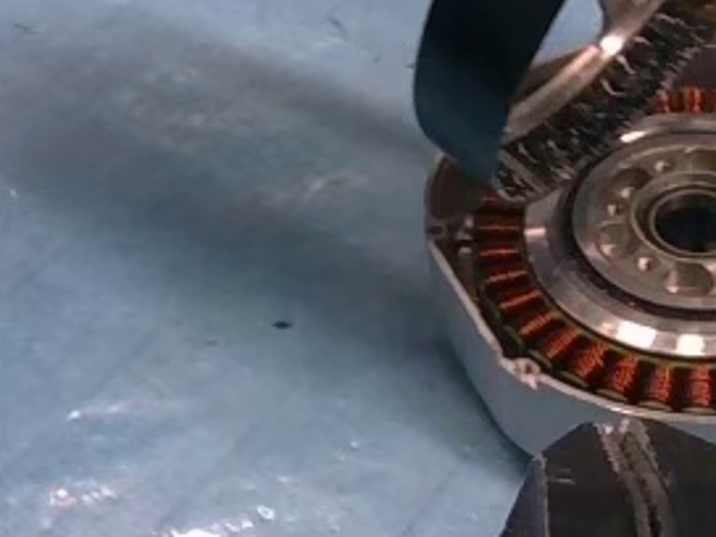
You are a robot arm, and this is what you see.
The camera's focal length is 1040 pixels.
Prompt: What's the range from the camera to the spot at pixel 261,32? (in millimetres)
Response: Roughly 275 millimetres.

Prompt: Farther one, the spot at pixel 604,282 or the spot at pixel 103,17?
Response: The spot at pixel 103,17 is further away.

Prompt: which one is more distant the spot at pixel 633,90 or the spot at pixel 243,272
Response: The spot at pixel 243,272 is the farther one.

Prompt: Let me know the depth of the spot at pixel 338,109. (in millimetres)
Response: 251 millimetres or so.

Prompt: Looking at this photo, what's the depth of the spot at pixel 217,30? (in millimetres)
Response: About 279 millimetres.

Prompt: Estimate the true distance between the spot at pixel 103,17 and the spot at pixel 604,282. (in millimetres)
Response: ~174 millimetres

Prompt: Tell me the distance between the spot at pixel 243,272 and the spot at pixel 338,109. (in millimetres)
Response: Looks like 53 millimetres.

